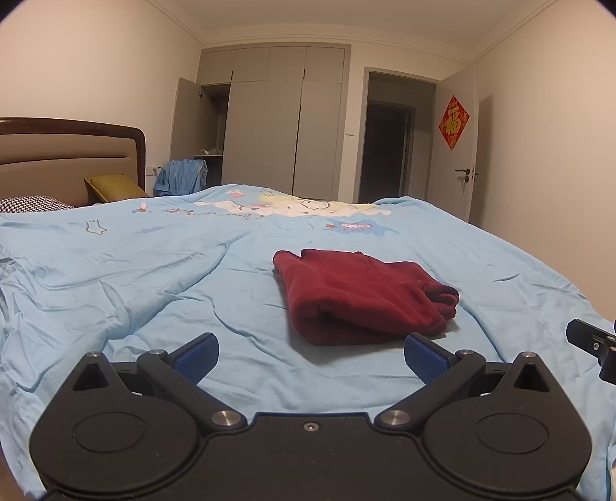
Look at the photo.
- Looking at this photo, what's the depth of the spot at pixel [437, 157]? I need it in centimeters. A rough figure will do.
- approximately 267cm
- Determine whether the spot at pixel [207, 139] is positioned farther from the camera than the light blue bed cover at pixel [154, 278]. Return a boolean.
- true
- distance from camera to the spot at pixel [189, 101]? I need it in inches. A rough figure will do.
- approximately 105in
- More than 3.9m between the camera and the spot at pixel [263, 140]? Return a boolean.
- false
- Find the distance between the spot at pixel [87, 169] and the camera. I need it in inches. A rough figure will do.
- approximately 53in
